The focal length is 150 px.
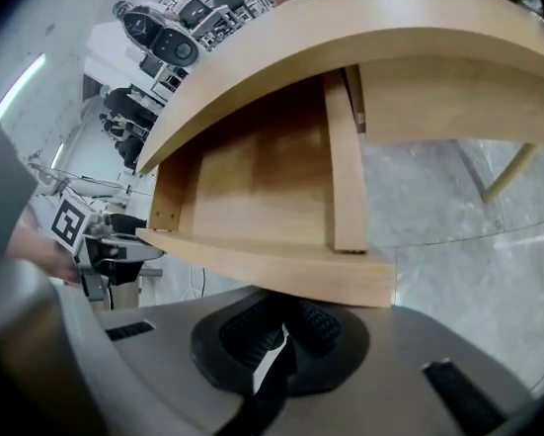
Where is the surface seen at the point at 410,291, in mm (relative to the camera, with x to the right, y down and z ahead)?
(382, 218, 298)

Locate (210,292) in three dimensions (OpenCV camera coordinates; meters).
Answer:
(-0.334, 0.405, 0.746)

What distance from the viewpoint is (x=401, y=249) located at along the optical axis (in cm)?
33.6

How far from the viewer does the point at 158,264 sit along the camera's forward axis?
3.967 ft

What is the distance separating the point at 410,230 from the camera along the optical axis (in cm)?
32.9

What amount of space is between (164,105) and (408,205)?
4.346m

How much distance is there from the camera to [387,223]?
370mm

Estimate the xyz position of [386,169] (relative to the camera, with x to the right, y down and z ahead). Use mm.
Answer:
(377, -154, 389)

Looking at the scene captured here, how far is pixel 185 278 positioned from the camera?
0.914 meters

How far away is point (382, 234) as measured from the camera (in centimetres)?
37.4

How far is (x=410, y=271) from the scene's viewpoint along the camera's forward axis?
1.018ft

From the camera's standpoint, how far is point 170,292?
3.321 feet

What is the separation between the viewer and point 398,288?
12.59 inches
